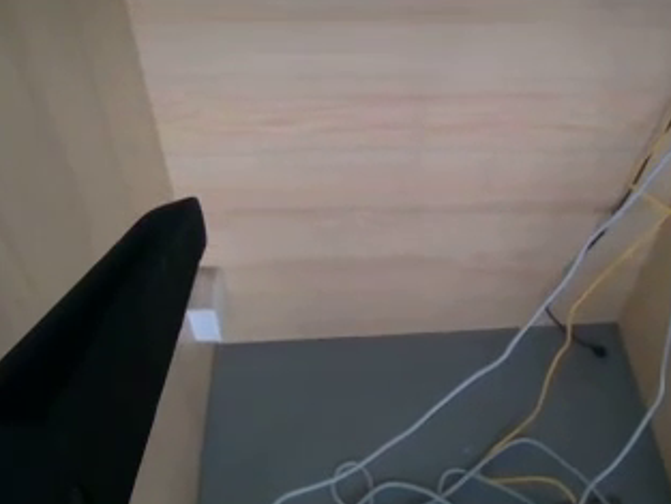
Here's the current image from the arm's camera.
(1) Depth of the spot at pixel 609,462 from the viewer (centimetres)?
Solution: ~111.5 centimetres
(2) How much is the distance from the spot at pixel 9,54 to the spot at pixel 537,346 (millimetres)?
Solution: ~985 millimetres
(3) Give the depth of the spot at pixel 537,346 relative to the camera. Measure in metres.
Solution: ~1.246 metres
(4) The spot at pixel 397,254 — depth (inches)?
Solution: ~43.8 inches
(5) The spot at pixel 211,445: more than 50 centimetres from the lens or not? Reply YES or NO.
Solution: YES
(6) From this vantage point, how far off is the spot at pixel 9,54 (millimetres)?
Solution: ~520 millimetres
